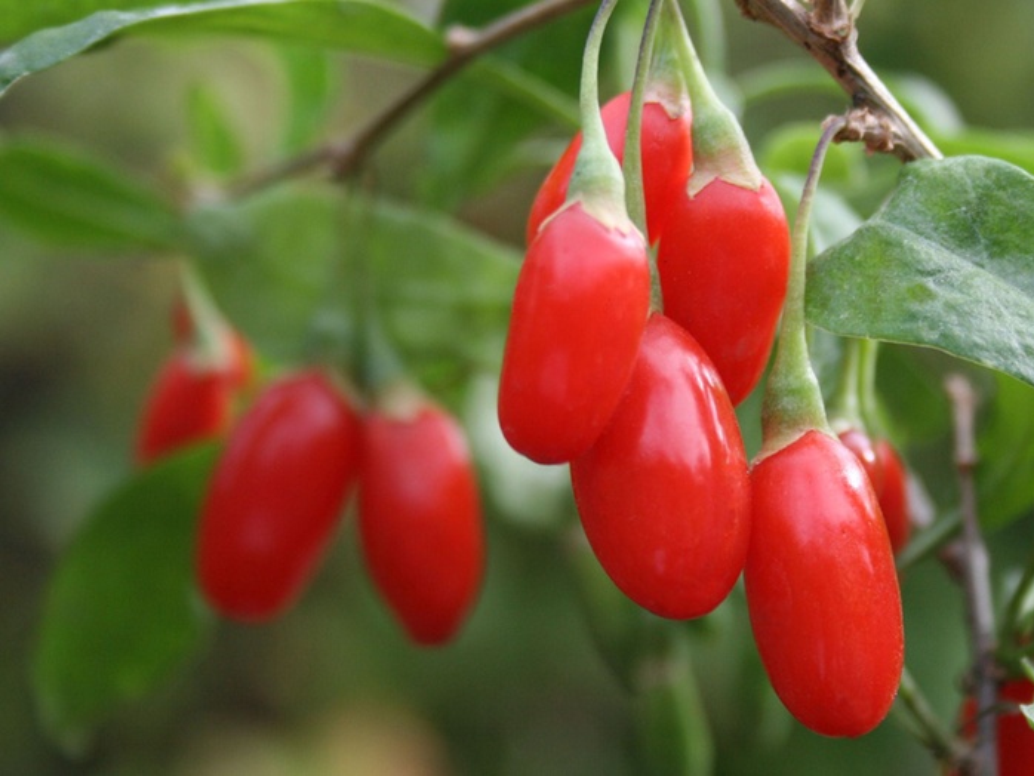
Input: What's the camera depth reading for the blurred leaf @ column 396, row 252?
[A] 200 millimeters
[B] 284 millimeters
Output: A
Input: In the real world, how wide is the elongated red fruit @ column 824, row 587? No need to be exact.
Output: 9 millimeters.
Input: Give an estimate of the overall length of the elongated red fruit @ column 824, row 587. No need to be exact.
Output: 18 millimeters.
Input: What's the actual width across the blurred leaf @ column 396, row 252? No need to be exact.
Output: 16 millimeters.
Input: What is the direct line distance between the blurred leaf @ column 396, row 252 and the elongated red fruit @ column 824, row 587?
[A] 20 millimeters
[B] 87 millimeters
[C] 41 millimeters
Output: B
